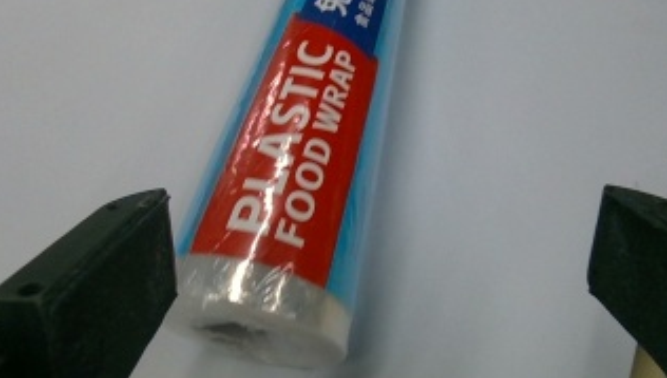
Q1. Which sits closer to the camera, the surface at column 499, row 210 or the surface at column 74, row 24, in this frame? Reply in plain English.
A1. I'd say the surface at column 499, row 210.

Q2. If I'm looking through this camera, how far away is the surface at column 22, row 174 in cm? Roughly is fine. Reply in plain English.
A2. It's about 23 cm away.

Q3. Estimate the distance that separates the surface at column 74, row 24 and the surface at column 359, row 165. I need it in cm. Roughly is fine. Reply in plain English.
A3. approx 25 cm

Q4. Let me know the depth of the surface at column 507, row 201. I need it in cm. Roughly is fine. Reply in plain English.
A4. Depth: 19 cm.

Q5. What's the distance between the surface at column 22, row 174 and the surface at column 499, row 210 in cm? Roughly is fine. Reply in plain English.
A5. About 23 cm.

